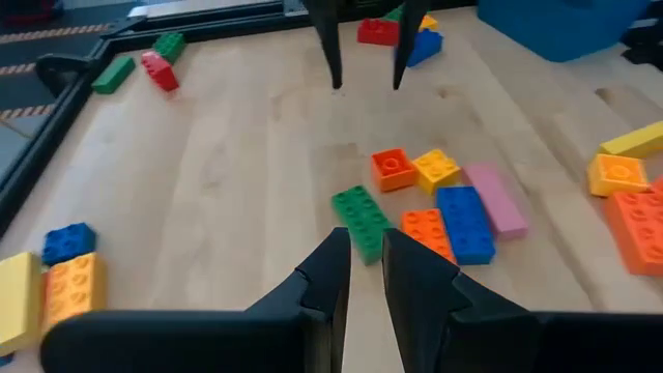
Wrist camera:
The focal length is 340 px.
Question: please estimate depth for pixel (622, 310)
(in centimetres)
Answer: The distance between the lens and pixel (622, 310) is 23.1 cm.

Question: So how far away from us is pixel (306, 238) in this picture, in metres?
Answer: Along the camera's viewing axis, pixel (306, 238) is 0.289 m out.

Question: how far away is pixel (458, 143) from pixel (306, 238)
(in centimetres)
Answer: The Euclidean distance from pixel (306, 238) to pixel (458, 143) measures 18.6 cm.

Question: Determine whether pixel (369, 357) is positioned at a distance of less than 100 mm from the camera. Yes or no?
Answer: No

